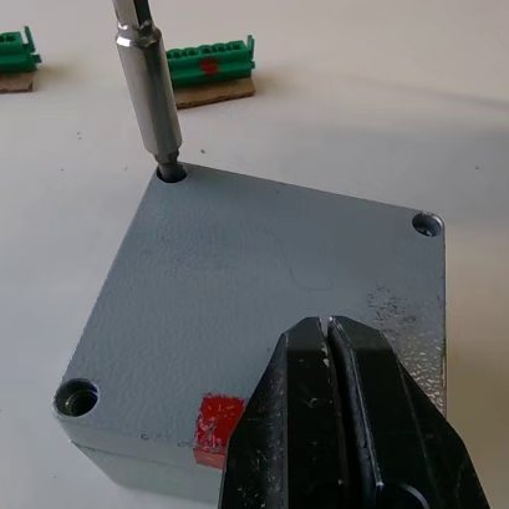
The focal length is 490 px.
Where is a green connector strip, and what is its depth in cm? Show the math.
Pixel: (228, 61)
Endpoints: (209, 45), (216, 81)
Apparent size = √((216 - 209)² + (81 - 45)²) = 37 px
Real size ≈ 1.6 cm
Depth = focal length × real size / apparent size = 490 × 1.6 / 37 = 21.2 cm
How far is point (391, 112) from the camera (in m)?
0.235
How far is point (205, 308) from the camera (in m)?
0.105
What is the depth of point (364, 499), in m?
0.061
